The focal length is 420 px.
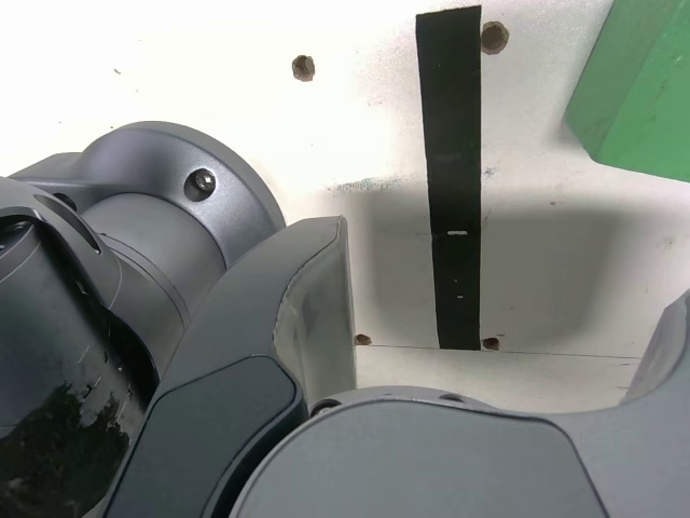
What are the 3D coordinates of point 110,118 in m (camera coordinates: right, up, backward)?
(-0.099, 0.060, -0.178)

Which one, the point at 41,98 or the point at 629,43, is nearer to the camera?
the point at 629,43

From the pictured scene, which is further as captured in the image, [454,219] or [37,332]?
[454,219]

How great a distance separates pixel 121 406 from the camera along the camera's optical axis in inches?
5.02

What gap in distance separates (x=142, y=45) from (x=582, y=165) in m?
0.168

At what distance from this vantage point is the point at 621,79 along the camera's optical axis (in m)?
0.104

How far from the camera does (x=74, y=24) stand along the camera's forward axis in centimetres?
15.8

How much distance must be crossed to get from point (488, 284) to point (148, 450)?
0.155m

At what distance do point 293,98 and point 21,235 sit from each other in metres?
0.098

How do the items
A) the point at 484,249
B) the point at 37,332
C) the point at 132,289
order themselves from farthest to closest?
the point at 484,249 → the point at 132,289 → the point at 37,332

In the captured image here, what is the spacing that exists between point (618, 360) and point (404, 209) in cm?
12.5

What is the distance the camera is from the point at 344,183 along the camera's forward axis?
17.3 centimetres

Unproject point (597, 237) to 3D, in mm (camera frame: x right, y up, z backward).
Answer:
(100, 8, -163)

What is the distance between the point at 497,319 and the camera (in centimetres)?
19.6

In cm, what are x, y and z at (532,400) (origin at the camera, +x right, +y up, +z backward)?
(10.1, -7.5, -22.3)

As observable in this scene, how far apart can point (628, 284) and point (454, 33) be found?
0.122 metres

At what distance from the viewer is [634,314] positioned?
17.9 cm

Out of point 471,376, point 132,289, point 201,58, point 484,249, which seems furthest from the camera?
point 471,376

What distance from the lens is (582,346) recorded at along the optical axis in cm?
19.5

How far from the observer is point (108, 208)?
0.518 ft

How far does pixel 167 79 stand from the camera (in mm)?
163

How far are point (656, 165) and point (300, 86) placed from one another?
114 mm

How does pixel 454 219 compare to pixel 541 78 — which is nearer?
pixel 541 78
